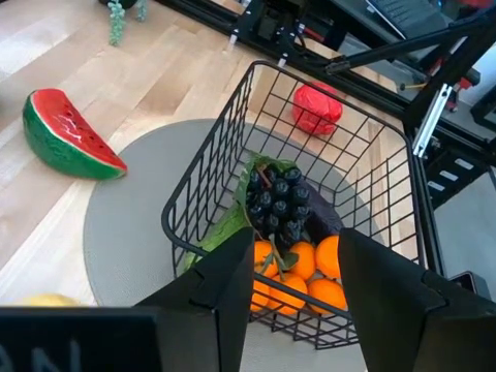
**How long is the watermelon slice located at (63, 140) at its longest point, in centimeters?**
The estimated length of the watermelon slice located at (63, 140) is 11.3 centimeters.

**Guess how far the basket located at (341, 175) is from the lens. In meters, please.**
The basket located at (341, 175) sits 0.552 meters from the camera.

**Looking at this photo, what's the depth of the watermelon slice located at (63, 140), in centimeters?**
Seen from the camera, the watermelon slice located at (63, 140) lies at a depth of 34.4 centimeters.

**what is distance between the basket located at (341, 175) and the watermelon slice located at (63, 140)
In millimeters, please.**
The estimated distance from the watermelon slice located at (63, 140) to the basket located at (341, 175) is 394 millimeters.

